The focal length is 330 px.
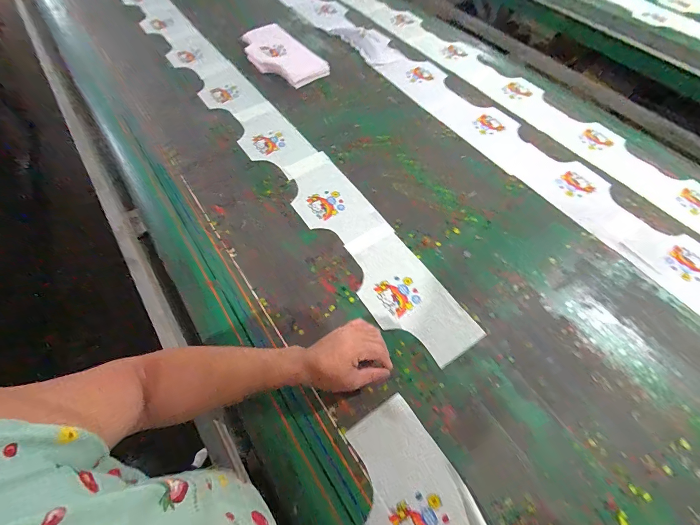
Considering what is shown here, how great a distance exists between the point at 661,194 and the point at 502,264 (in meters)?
0.448

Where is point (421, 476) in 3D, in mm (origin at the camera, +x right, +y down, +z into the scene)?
(106, 320, 499)

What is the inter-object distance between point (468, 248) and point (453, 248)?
1.28 inches

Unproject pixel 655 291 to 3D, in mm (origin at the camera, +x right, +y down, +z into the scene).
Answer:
(597, 57, 653)

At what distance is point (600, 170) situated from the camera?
32.08 inches

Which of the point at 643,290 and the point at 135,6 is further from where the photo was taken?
the point at 135,6

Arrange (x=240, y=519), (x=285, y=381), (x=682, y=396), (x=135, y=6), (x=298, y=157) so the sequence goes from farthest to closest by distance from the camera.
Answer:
(x=135, y=6), (x=298, y=157), (x=682, y=396), (x=285, y=381), (x=240, y=519)

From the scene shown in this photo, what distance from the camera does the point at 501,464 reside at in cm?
50.7

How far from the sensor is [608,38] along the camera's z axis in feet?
4.599

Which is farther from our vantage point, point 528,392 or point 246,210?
point 246,210

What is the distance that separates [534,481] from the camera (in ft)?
1.628

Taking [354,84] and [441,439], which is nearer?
[441,439]

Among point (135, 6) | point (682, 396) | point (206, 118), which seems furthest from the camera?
point (135, 6)

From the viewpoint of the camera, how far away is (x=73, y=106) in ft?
3.575

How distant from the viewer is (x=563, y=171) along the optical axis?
32.01 inches

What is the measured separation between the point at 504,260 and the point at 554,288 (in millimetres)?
105

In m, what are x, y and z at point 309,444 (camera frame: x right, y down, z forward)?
(-0.059, 0.269, 0.493)

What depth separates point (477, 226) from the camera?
731 mm

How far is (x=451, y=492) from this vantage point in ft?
1.600

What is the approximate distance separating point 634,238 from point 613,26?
1215mm

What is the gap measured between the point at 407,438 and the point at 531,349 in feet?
0.903

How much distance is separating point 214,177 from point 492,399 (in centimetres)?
77.6

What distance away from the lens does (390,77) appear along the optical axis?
1.013m
